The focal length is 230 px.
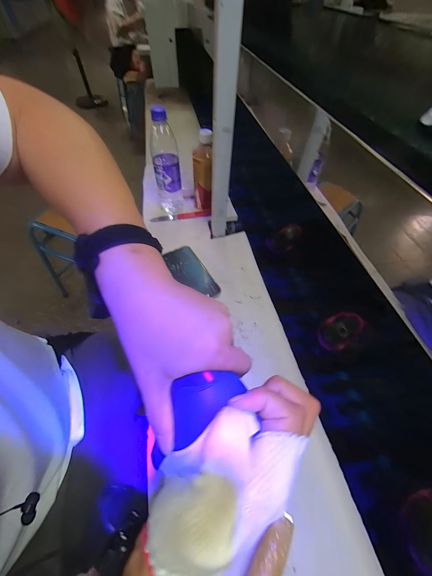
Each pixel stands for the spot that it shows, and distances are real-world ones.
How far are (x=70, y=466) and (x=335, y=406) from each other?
47.7 centimetres

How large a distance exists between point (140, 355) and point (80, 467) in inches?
14.23

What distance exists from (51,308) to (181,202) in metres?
1.051

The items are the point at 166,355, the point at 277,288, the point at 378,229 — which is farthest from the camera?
the point at 378,229

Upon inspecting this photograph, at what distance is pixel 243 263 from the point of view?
528 mm

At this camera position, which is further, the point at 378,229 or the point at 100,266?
the point at 378,229

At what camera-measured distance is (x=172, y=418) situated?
18.1 cm

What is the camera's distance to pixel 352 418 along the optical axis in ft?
1.405

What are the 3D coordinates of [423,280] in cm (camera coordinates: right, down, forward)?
(61.1, -2.1, 67.7)

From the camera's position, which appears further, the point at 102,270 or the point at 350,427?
the point at 350,427

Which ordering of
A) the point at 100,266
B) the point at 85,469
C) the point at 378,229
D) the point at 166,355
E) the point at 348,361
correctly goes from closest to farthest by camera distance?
the point at 166,355
the point at 100,266
the point at 85,469
the point at 348,361
the point at 378,229

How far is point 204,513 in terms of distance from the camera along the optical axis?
117 mm

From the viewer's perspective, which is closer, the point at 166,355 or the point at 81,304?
the point at 166,355

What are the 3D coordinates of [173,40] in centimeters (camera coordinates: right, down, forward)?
(-22.3, -128.9, 119.5)

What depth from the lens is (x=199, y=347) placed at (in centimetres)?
17.0

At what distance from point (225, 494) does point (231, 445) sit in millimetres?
21

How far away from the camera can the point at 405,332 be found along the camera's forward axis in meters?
0.453

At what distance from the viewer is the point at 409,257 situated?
994mm

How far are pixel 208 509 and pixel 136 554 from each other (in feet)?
0.403

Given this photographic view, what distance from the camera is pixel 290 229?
586mm

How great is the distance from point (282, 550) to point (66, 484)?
0.329 m

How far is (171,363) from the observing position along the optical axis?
172 mm

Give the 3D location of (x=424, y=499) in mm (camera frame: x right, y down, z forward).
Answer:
(280, 284, 309)
